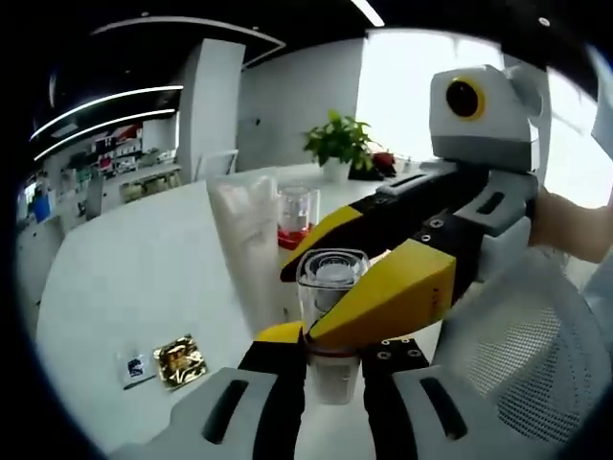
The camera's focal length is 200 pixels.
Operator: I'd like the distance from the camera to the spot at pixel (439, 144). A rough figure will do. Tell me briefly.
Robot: Approximately 4 inches.
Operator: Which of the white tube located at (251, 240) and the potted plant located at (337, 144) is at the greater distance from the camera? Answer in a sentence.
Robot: My answer is the potted plant.
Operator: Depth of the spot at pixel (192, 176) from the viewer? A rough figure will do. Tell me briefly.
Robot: Depth: 81 inches.
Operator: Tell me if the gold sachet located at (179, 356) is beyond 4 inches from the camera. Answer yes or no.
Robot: Yes
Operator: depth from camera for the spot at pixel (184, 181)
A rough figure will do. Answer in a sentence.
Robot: The depth is 85 inches.
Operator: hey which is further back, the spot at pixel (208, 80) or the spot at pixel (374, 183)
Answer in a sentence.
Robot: The spot at pixel (208, 80) is farther.
